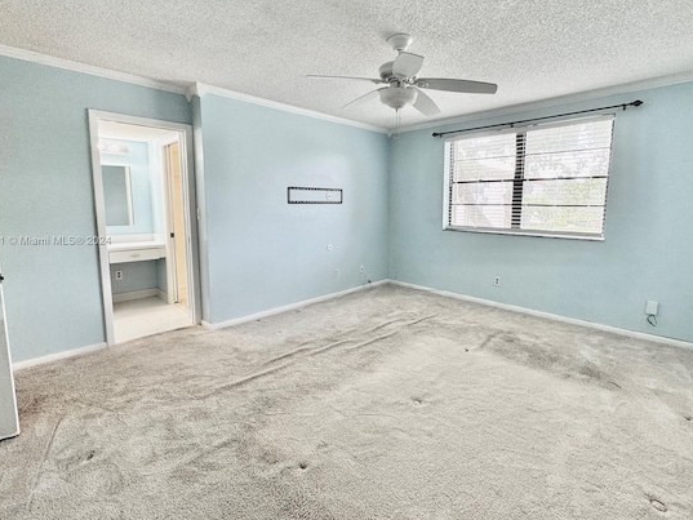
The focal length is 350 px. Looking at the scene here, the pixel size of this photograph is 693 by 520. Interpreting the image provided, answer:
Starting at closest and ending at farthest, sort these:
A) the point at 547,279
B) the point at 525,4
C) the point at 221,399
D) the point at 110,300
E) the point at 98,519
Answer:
1. the point at 98,519
2. the point at 525,4
3. the point at 221,399
4. the point at 110,300
5. the point at 547,279

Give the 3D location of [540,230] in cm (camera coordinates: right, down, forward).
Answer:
(226, -35, 393)

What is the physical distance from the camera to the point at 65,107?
111 inches

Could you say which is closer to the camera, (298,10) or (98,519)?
(98,519)

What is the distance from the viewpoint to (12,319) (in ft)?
9.24

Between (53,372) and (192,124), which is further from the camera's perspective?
(192,124)

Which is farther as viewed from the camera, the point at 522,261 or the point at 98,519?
the point at 522,261

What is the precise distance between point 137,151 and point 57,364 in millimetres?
3080

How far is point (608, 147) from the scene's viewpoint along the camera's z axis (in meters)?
3.35

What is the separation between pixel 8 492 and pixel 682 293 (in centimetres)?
484

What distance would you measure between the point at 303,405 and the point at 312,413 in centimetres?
11

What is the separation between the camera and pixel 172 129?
340 cm

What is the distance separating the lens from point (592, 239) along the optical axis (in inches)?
138

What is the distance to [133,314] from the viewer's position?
170 inches

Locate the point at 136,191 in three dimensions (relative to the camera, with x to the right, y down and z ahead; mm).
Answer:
(-2952, -979, 4955)

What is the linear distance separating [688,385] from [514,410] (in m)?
1.44

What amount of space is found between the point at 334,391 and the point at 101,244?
240cm

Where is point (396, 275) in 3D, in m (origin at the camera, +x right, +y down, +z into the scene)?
(0.82, 0.23, 5.55)

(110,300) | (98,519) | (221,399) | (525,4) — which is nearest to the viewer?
(98,519)

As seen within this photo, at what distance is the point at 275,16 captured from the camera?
1.99 meters

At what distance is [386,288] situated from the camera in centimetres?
531

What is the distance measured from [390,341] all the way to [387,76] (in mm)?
2286

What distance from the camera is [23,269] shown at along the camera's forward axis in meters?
2.81
